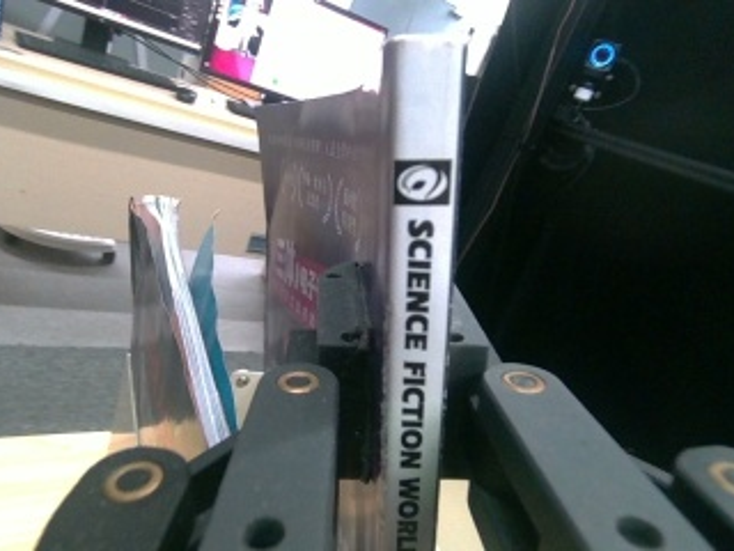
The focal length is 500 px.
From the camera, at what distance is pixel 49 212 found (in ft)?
4.214

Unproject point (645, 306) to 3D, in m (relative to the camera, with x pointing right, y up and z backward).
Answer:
(0.721, -0.081, -1.346)

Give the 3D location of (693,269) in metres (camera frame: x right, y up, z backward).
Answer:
(0.780, 0.014, -1.246)

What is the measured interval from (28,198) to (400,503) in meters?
1.493

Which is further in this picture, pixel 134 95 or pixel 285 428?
pixel 134 95

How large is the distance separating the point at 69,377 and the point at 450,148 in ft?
5.030

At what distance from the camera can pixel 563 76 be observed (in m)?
1.455

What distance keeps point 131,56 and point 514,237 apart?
1.523 metres

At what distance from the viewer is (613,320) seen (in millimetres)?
1422

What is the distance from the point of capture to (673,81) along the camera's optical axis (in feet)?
4.319

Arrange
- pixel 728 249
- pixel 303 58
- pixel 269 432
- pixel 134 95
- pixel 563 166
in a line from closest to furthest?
1. pixel 269 432
2. pixel 728 249
3. pixel 134 95
4. pixel 563 166
5. pixel 303 58

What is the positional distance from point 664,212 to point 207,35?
1467 millimetres

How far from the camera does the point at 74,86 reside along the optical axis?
1.161 metres

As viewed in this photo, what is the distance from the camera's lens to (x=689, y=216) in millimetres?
1254

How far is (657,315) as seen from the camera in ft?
4.321

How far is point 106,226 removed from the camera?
1377 mm

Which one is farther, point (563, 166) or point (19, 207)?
point (563, 166)
